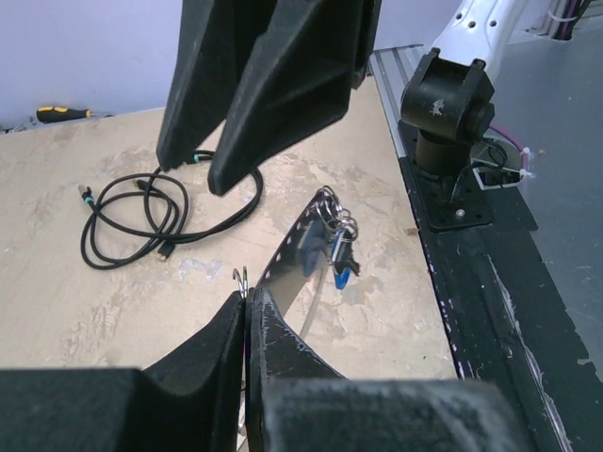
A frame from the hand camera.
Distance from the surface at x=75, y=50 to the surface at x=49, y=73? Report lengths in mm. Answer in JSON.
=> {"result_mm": 80}
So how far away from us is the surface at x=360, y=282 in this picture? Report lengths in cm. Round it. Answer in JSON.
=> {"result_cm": 45}
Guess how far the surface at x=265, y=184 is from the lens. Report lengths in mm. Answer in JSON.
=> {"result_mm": 563}
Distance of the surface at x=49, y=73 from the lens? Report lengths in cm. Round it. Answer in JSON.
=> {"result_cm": 71}
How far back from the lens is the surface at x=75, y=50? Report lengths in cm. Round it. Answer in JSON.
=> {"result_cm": 68}
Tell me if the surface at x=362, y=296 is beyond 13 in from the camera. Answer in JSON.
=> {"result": true}
